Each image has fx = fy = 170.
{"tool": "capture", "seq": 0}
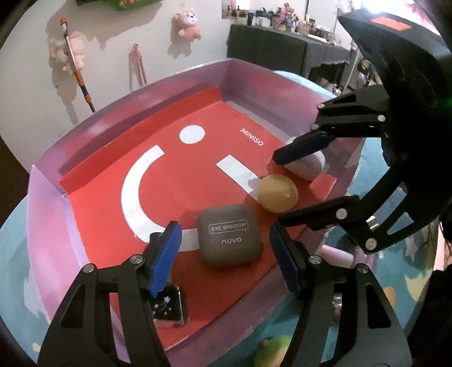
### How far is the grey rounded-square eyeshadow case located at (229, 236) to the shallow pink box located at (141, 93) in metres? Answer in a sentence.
The Euclidean distance from the grey rounded-square eyeshadow case located at (229, 236) to the shallow pink box located at (141, 93) measures 0.182 m.

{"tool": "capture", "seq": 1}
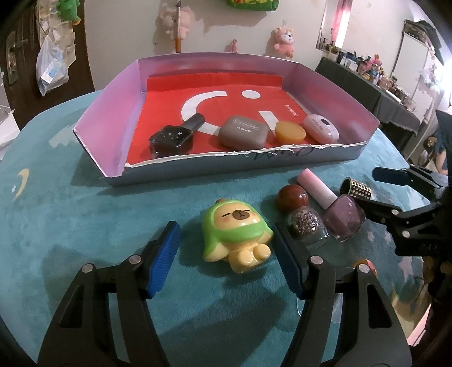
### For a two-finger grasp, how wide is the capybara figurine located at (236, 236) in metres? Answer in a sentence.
From the image, the width of the capybara figurine located at (236, 236) is estimated at 0.040 m.

